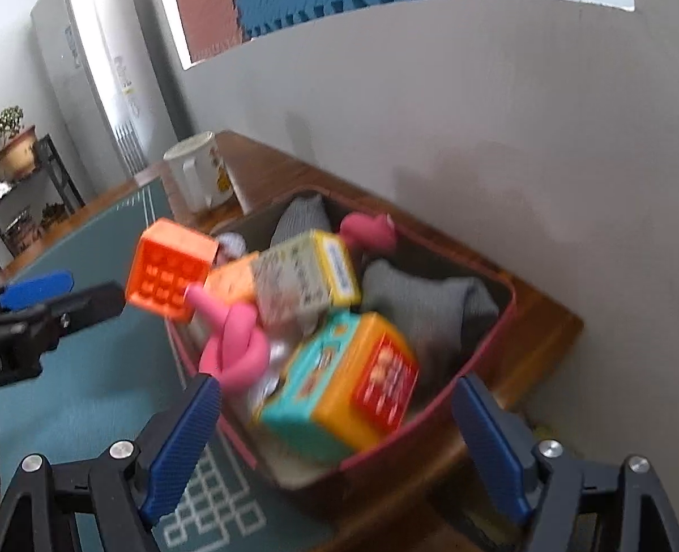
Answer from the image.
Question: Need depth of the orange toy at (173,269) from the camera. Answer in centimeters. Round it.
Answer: 21 centimeters.

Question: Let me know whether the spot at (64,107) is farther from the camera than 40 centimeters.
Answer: Yep.

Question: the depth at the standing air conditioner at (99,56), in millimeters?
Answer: 943 millimeters.

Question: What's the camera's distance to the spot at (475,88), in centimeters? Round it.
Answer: 21 centimeters.

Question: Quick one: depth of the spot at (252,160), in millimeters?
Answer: 617 millimeters.

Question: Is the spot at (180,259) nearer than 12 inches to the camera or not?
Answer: Yep.

